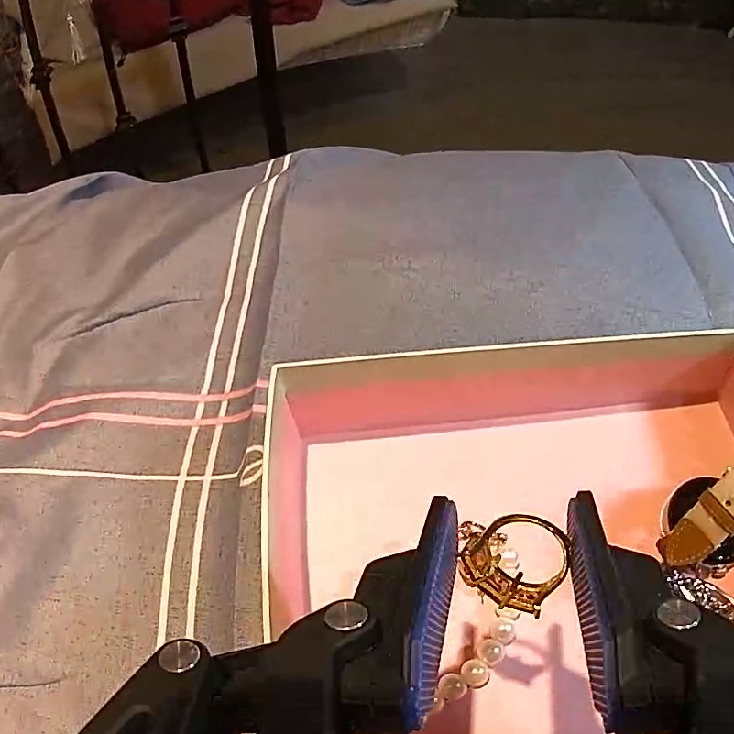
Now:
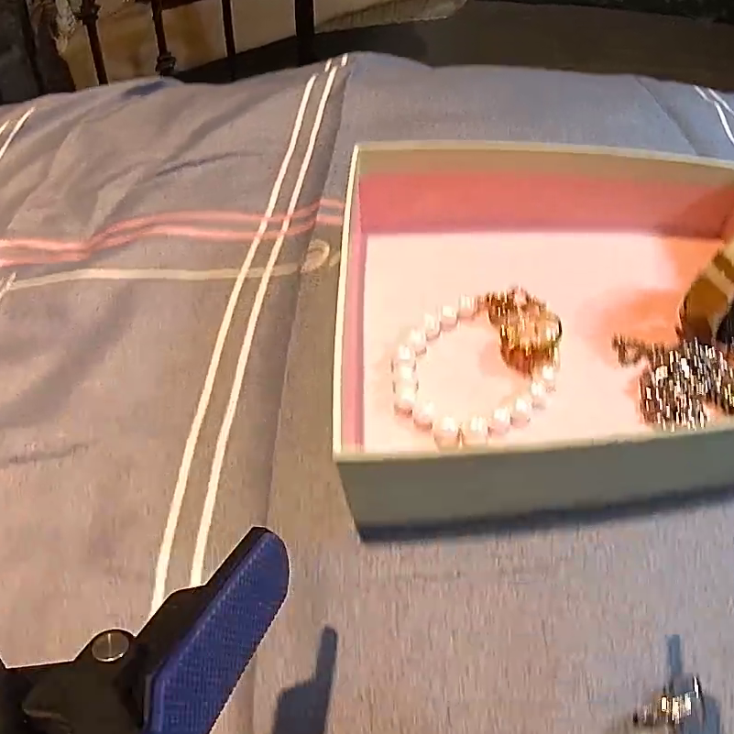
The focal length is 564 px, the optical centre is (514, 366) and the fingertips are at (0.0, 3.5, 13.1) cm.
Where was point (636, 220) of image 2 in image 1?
[616, 397]
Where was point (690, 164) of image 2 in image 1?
[680, 337]
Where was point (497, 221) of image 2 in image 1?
[453, 414]
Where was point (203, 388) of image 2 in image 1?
[158, 624]
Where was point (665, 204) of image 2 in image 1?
[650, 377]
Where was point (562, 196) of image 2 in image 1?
[526, 387]
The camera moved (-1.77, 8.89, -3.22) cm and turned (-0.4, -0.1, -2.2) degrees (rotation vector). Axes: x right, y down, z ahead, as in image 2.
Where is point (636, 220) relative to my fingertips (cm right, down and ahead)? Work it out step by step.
Same point in image 1: (616, 397)
Lens distortion: small
With the camera's turn undone = (616, 397) rotated by (0.4, 0.1, 2.2) degrees = (616, 397)
Disparity in y = 397 - 220 = 177 px
Pixels from centre = 397 - 366 = 31 px
Depth = (focal length * move down - pixels from centre * move ahead) / disparity = (564 * 8.89 - 31 * (-3.22)) / 177 = (5013.96 - (-99.82)) / 177 = 5113.78 / 177 = 28.9 cm
Right of the camera ≈ 6.5 cm
Down from the camera ≈ -7.8 cm
From the fingertips = (right, down, depth) - fingertips = (6.5, -7.8, 28.9) - (0.0, 3.5, 13.1) = (6.5, -11.3, 15.8) cm
Would the fingertips close on that exact spot? no
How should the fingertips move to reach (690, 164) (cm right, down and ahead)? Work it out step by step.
Same point in image 1: (680, 337)
Lens distortion: too large to triangulate
Depth by eye ≈ 25.6 cm
Right of the camera ≈ 8.7 cm
Down from the camera ≈ -10.0 cm
From the fingertips = (right, down, depth) - fingertips = (8.7, -10.0, 25.6) - (0.0, 3.5, 13.1) = (8.7, -13.5, 12.5) cm
Would the fingertips close on that exact spot? no
